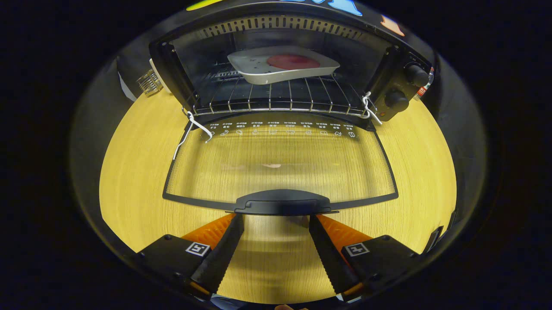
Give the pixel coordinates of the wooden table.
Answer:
(129, 181)

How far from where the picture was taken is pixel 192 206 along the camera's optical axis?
13.5cm

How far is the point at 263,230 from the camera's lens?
5.13 inches

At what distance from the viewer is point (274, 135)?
18.4cm

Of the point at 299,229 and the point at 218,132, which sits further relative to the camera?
the point at 218,132

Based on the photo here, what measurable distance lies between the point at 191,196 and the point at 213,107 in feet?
0.430

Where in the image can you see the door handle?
[282,202]

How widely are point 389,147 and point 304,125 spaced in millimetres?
156

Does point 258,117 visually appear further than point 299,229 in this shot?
Yes

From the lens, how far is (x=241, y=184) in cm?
15.1

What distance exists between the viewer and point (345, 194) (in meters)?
0.146

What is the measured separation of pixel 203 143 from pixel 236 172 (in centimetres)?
7.5

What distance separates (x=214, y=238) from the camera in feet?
0.261

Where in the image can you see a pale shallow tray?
(280, 75)

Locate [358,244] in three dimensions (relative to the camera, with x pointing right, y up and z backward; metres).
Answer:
(0.052, -0.067, -0.062)

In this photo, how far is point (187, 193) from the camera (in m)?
0.141

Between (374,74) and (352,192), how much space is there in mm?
175

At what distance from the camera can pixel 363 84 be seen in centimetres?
14.0

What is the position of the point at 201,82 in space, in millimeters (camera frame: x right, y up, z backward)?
(-116, 128, -151)
